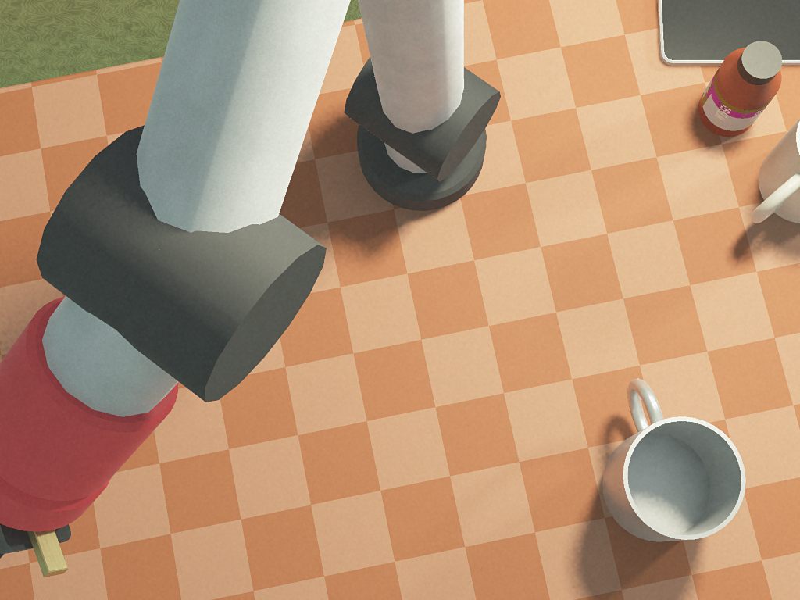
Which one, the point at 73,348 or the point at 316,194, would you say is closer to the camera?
the point at 73,348

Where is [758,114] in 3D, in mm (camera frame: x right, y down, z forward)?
(285, -147, 964)

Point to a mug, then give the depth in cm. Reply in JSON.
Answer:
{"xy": [783, 176], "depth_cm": 93.7}

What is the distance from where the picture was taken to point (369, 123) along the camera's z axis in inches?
34.88

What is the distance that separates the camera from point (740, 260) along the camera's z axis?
3.215 ft

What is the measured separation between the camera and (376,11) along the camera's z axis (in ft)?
2.15

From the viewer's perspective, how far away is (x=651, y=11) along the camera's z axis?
1.03 metres

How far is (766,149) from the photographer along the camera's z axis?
1.00 m

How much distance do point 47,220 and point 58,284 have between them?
1.737ft

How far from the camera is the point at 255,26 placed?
0.43m

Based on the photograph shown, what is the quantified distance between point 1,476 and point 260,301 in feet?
0.56

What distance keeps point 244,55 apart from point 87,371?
154 mm

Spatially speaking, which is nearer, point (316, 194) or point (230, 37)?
point (230, 37)

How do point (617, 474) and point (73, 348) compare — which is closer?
point (73, 348)

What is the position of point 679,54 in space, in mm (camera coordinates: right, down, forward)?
(232, -204, 1009)

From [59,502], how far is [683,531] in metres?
0.53

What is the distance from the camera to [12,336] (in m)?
0.97

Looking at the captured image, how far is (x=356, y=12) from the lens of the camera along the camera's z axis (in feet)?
5.90
